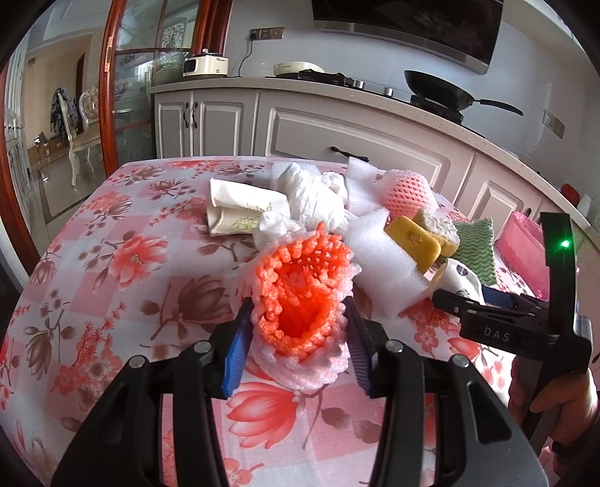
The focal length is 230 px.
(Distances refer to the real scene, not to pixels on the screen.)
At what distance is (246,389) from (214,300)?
0.083 metres

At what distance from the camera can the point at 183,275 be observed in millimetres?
202

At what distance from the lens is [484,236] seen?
0.241 m

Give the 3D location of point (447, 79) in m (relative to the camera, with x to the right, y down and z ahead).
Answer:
(0.730, -0.817, 0.730)

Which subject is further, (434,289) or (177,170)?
(177,170)

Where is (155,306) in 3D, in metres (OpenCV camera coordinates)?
(-0.125, 0.053, 0.170)

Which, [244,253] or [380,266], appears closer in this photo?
[380,266]

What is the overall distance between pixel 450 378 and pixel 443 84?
0.878 m

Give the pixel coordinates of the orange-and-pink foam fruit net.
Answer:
(300,300)

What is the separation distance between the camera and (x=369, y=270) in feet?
0.648

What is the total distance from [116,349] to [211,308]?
95mm

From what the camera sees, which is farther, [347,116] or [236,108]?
[236,108]

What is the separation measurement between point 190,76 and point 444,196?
4.559ft

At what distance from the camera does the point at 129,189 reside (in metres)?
0.320

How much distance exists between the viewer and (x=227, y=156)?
473 mm

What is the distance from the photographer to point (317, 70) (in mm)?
837

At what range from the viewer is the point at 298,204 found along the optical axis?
0.252 meters

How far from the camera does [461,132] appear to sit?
0.452m
